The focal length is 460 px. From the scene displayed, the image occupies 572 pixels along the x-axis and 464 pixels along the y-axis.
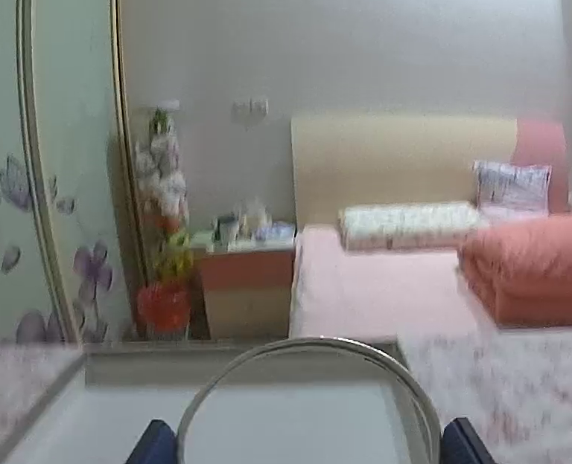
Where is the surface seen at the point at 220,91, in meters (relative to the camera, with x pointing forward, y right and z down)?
(2.280, -0.340, -0.732)

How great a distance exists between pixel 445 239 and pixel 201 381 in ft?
5.240

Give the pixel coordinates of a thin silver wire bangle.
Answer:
(424, 423)

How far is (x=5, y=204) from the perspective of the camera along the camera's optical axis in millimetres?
1350

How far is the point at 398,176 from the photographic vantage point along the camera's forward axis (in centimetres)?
223.4

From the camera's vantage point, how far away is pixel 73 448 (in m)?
0.324

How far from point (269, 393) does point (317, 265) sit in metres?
1.361

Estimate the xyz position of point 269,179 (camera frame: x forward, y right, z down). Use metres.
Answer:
(2.353, -0.083, -0.272)

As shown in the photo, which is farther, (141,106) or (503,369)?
(141,106)

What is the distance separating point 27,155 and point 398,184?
1681mm

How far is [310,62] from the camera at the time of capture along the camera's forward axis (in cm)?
222.5

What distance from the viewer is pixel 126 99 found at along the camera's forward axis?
7.548 ft

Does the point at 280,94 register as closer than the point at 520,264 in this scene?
No

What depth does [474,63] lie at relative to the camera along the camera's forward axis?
7.088ft

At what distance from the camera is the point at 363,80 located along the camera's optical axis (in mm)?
2225

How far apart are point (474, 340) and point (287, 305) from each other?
1663 mm

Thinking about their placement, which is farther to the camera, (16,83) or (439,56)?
(439,56)

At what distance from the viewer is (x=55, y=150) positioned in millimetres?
1650
